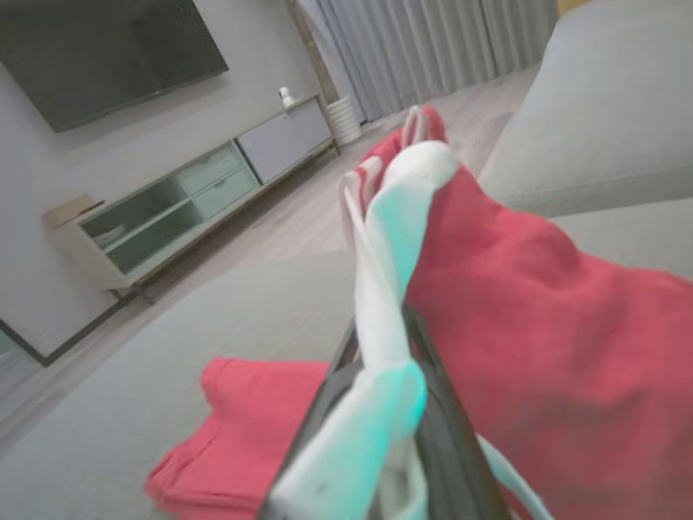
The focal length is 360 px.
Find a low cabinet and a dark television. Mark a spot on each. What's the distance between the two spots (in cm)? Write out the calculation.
Low cabinet: pixel (195, 195), depth ≈ 194.2 cm
Dark television: pixel (94, 51), depth ≈ 175.8 cm
Difference across the image ≈ 84.7 cm
Depth difference = 194.2 - 175.8 = 18.4 cm
Distance = sqrt(difference across the image^2 + depth difference^2) = sqrt(84.7^2 + 18.4^2) = 86.7 cm
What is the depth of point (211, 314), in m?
0.410
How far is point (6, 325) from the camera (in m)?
1.519
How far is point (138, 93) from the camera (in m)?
1.928
